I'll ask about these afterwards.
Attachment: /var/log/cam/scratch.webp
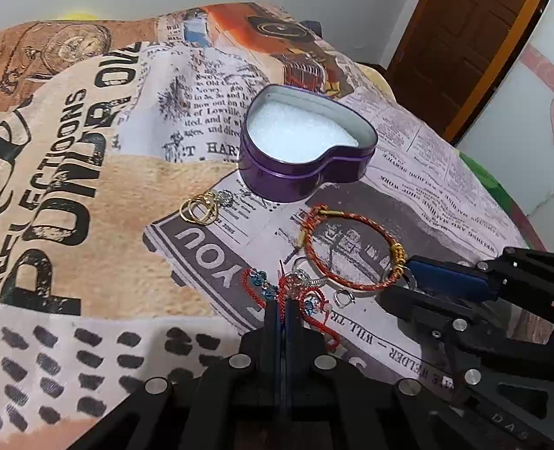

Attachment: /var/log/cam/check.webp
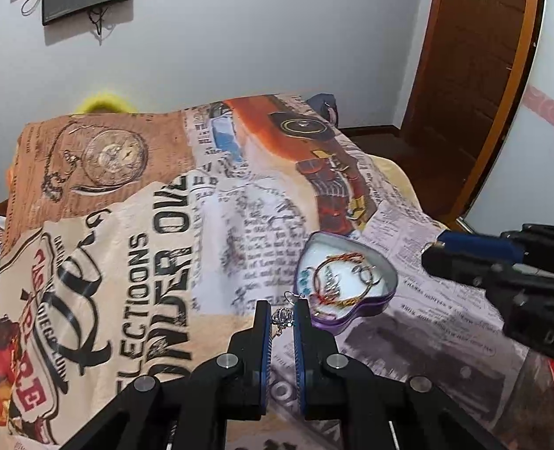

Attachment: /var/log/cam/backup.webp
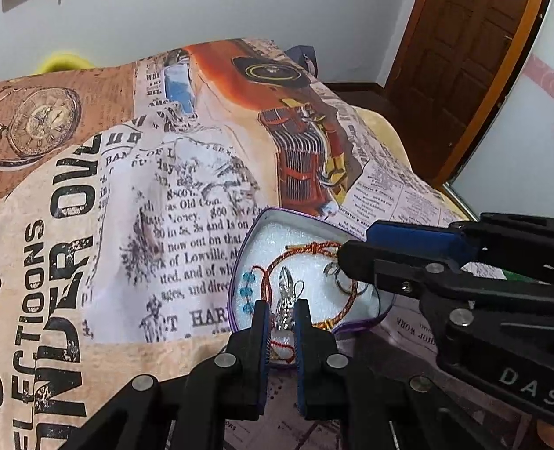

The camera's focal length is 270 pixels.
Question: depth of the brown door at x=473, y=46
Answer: 103.2 cm

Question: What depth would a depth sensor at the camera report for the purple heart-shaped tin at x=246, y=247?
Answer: 16.4 cm

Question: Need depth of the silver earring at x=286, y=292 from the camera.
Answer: 15.4 cm

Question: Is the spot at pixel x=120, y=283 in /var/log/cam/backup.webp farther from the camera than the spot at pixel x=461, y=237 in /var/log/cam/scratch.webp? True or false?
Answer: false

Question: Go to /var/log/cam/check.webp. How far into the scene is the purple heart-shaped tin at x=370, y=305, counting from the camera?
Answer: 22.3 cm

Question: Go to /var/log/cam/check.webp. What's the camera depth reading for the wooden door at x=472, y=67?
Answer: 119.1 cm

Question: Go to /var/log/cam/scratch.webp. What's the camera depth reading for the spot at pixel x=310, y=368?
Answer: 7.5 cm

